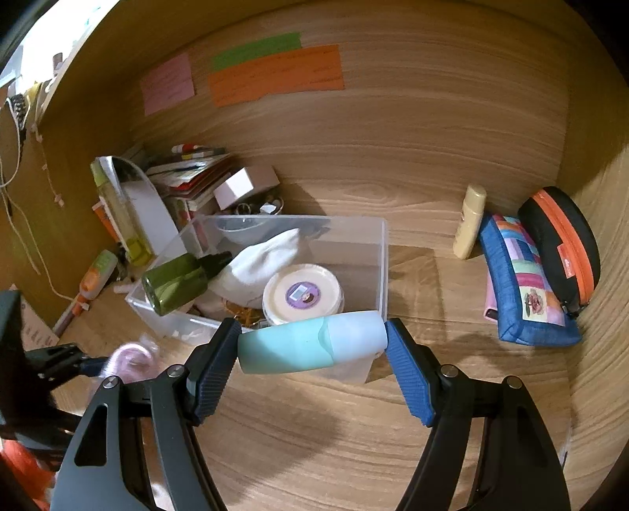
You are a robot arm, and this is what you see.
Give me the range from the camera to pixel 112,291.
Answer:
0.330 meters.
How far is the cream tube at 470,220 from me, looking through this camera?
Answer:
0.245 meters.
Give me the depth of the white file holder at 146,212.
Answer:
0.322 meters.
